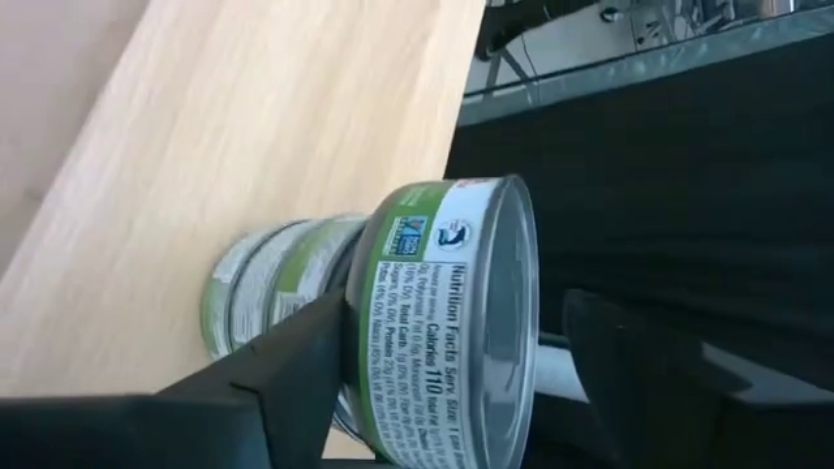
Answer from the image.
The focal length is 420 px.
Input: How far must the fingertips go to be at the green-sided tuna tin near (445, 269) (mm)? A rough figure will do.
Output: 21 millimeters.
